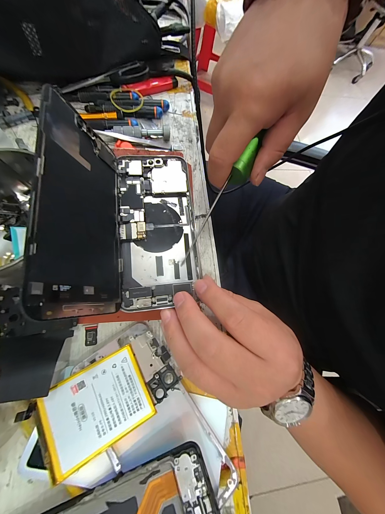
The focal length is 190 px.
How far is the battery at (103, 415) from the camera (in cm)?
15.1
